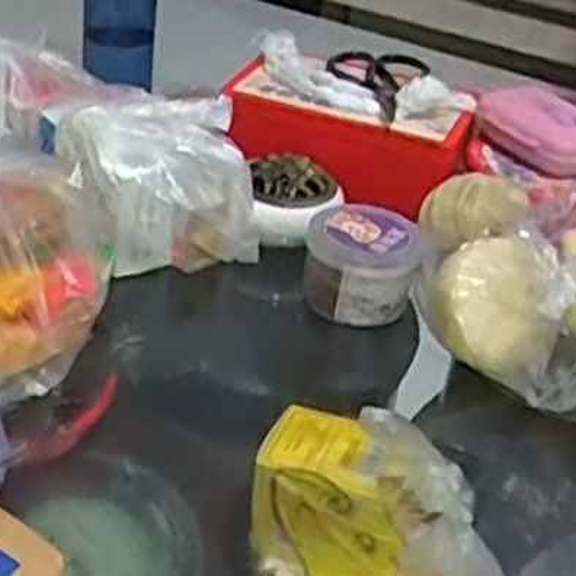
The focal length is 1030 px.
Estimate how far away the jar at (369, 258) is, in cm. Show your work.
Edge pixels: (360, 204), (360, 327)
True size ≈ 8.6 cm
Size in the image = 327 - 204 = 123 px
Distance = focal length × true size / size in the image = 1030 × 8.6 / 123 = 72.0 cm
